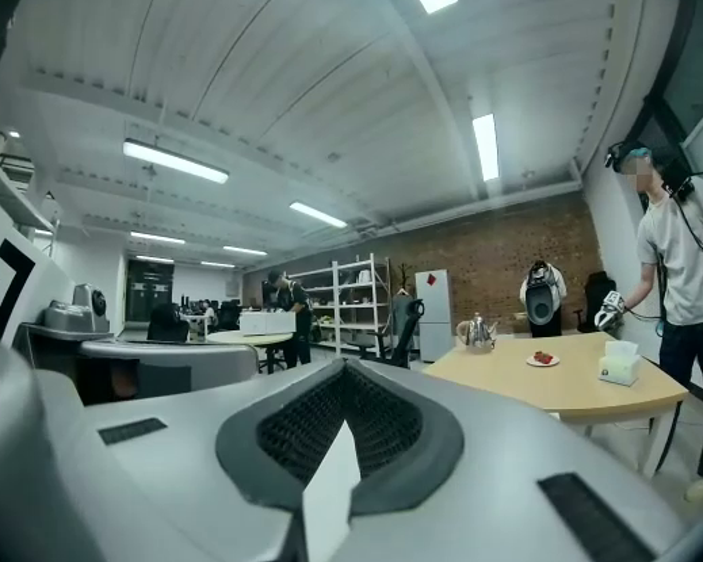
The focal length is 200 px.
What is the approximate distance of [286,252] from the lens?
19.481 ft

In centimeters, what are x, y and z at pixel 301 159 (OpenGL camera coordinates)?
(-62.9, 151.8, -225.0)

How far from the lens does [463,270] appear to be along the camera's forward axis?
336.3 centimetres

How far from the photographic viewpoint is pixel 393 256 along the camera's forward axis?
4201 mm

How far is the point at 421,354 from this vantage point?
3.177 metres

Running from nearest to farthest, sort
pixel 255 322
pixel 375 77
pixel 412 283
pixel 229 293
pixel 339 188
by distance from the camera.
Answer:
1. pixel 375 77
2. pixel 255 322
3. pixel 339 188
4. pixel 412 283
5. pixel 229 293

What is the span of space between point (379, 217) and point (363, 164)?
1.627 metres

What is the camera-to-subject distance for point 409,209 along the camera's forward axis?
3.888 m

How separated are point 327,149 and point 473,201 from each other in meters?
2.836

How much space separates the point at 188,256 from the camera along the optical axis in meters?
5.030

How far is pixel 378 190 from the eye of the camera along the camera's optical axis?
122.81 inches

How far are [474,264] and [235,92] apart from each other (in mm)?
4008

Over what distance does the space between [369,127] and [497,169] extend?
1.625m

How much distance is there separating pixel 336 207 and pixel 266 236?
231.1 cm

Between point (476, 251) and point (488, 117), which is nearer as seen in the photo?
point (488, 117)

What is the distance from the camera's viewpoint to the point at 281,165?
223.9 centimetres

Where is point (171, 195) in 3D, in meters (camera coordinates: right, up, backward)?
(-3.050, 1.378, -2.581)

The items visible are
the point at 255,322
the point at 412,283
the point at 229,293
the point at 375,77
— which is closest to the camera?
the point at 375,77

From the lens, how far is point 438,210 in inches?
151.32

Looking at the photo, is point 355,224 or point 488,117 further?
point 355,224

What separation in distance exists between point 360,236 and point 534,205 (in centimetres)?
342.9

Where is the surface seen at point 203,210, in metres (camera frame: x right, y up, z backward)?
(-2.696, 1.239, -3.093)

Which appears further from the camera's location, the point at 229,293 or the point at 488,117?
the point at 229,293
